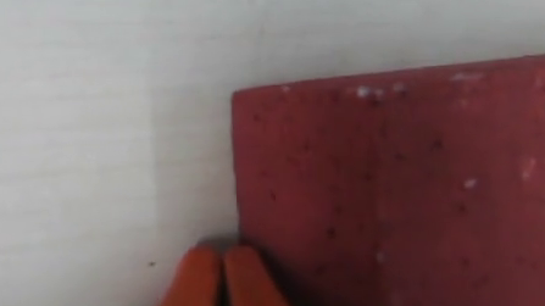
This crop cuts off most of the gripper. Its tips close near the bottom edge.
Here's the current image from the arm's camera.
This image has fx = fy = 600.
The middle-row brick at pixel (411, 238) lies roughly 0.05 m from the fingertips.
